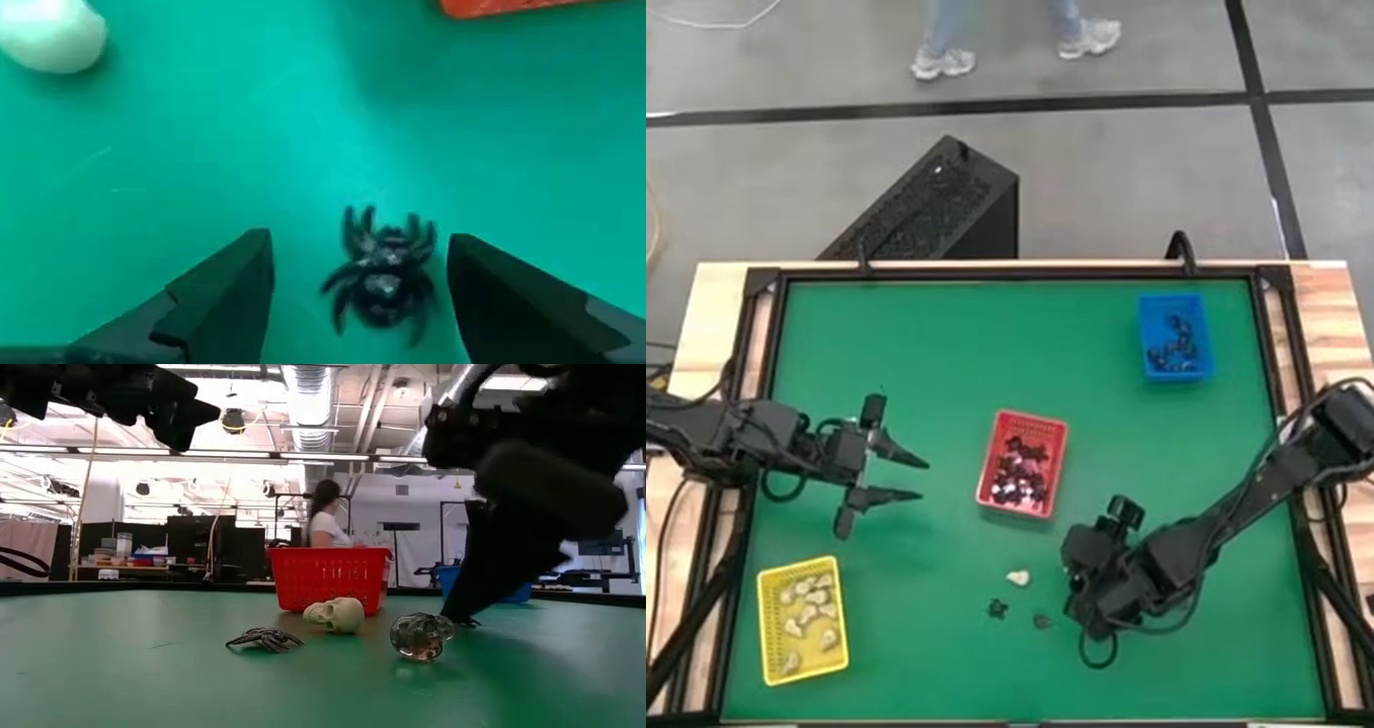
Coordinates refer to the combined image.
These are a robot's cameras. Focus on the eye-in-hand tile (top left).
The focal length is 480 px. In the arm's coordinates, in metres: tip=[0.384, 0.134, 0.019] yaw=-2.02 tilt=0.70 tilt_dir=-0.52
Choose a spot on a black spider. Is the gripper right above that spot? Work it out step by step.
Black spider: pixel (383, 274)
Spot straight below the gripper: (359, 256)
Offset right in the picture ~ 0.006 m
Offset up in the picture ~ -0.004 m
Picture right, in the arm's axes = (cos(yaw), sin(yaw)) = (cos(-2.02), sin(-2.02)) = (-0.434, -0.901)
Picture up, in the arm's axes = (-sin(yaw), cos(yaw)) = (0.901, -0.434)
Move = offset right * picture right + offset up * picture up = 0.006 * (-0.434, -0.901) + (-0.004) * (0.901, -0.434) = (-0.006, -0.004) m
Target = tip + move = (0.384, 0.134) + (-0.006, -0.004) = (0.378, 0.130) m
Length of the move = sqrt((-0.006)**2 + (-0.004)**2) = 0.007 m
Lined up (within 0.02 m)? 0.007 < 0.02, so yes
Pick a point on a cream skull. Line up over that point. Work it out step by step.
Cream skull: pixel (48, 10)
Spot straight below the gripper: (359, 256)
Offset right in the picture ~ -0.071 m
Offset up in the picture ~ 0.049 m
Picture right, in the arm's axes = (cos(yaw), sin(yaw)) = (cos(-2.02), sin(-2.02)) = (-0.434, -0.901)
Picture up, in the arm's axes = (-sin(yaw), cos(yaw)) = (0.901, -0.434)
Move = offset right * picture right + offset up * picture up = -0.071 * (-0.434, -0.901) + 0.049 * (0.901, -0.434) = (0.075, 0.043) m
Target = tip + move = (0.384, 0.134) + (0.075, 0.043) = (0.459, 0.177) m
Length of the move = sqrt(0.075**2 + 0.043**2) = 0.086 m
Lined up already (within 0.02 m)? 0.086 >= 0.02, so no
